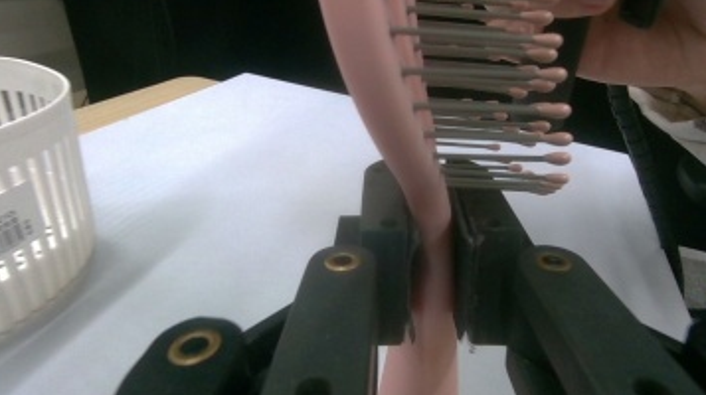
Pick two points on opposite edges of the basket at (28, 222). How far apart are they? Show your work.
Physical size ≈ 13.9 cm
Edge pixels: (27, 64), (27, 322)
Size in pixels = 322 - 64 = 258 px
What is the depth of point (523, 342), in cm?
7.0
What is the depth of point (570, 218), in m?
0.350
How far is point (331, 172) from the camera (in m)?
0.369
